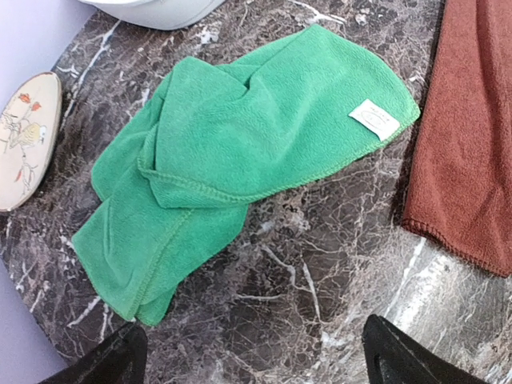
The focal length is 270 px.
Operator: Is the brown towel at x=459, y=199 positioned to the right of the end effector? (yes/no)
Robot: yes
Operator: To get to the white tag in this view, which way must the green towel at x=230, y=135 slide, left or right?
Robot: right
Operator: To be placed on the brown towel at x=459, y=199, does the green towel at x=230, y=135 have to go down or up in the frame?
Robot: down
